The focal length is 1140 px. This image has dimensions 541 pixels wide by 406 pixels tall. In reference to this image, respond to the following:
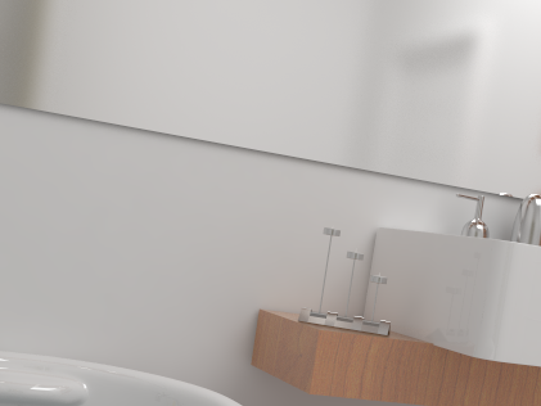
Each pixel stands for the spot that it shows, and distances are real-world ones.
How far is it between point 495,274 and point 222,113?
699 mm

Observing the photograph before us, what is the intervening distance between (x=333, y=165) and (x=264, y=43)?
11.8 inches

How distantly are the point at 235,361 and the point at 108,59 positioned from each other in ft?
2.23

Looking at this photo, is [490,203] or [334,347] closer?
[334,347]

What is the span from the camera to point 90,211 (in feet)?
7.65

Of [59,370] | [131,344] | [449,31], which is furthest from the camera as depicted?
[449,31]

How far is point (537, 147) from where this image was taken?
2.66m

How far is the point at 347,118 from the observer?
2500 mm

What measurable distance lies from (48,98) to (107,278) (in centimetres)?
38

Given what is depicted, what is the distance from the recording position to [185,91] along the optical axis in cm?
238

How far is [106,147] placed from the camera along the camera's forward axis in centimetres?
234

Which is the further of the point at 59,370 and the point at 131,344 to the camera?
the point at 131,344

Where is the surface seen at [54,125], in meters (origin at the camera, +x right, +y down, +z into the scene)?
(-0.43, -0.15, 2.31)

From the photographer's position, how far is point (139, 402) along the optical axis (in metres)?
2.16

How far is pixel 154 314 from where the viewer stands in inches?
93.6

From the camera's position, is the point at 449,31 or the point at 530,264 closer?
the point at 530,264

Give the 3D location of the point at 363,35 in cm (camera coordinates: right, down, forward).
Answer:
(20, -36, 251)

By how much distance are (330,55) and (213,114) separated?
0.96ft

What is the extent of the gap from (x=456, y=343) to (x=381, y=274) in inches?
15.5

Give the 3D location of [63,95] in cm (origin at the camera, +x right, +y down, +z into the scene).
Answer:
(-41, -21, 230)

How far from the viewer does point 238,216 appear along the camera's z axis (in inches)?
95.8

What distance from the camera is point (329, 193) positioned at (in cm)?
250

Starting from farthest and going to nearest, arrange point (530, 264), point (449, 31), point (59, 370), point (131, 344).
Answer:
point (449, 31)
point (131, 344)
point (59, 370)
point (530, 264)
